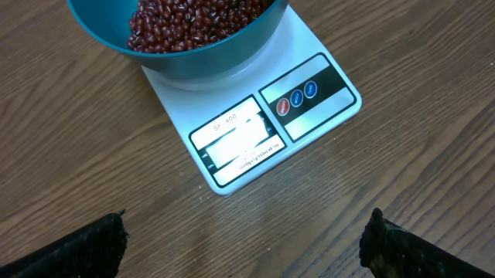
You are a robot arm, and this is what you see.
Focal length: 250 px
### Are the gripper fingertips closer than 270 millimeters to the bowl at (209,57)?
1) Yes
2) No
1

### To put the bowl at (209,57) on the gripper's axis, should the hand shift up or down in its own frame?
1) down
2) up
2

